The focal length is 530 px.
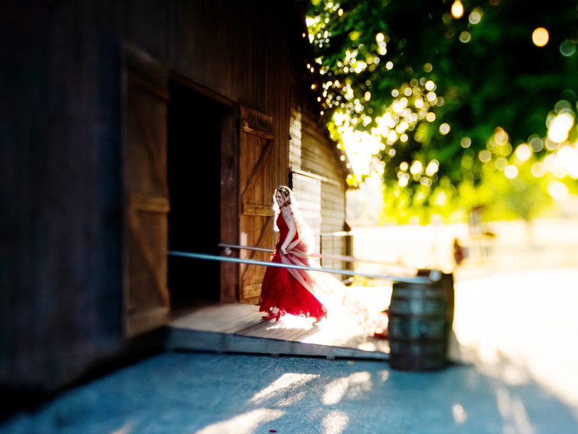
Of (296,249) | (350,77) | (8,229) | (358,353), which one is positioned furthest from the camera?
(350,77)

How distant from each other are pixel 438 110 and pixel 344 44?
4.63 metres

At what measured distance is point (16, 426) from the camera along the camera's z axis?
3.77 meters

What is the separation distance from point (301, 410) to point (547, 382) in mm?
2932

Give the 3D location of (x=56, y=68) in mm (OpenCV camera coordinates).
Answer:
(-1909, -1222, 4268)

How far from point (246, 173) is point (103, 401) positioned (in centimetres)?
403

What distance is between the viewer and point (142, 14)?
5.37 metres

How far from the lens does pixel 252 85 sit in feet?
27.0

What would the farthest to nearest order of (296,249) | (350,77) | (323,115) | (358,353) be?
(323,115)
(350,77)
(296,249)
(358,353)

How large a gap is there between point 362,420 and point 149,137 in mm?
3325

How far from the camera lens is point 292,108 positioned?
33.0ft

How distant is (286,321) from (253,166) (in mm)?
2415

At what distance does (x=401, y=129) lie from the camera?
745 centimetres

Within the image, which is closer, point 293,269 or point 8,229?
point 8,229

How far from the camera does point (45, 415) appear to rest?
160 inches

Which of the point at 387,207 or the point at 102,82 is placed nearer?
the point at 102,82

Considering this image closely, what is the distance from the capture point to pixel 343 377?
5.64m

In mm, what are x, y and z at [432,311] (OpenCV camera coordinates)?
(1543, 1010, 5846)

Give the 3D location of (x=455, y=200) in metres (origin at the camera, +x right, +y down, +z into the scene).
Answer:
(2.02, -0.20, 6.59)

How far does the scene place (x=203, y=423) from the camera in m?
4.35

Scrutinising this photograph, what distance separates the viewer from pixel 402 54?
6.12 metres

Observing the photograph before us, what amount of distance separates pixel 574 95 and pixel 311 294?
4.02 m
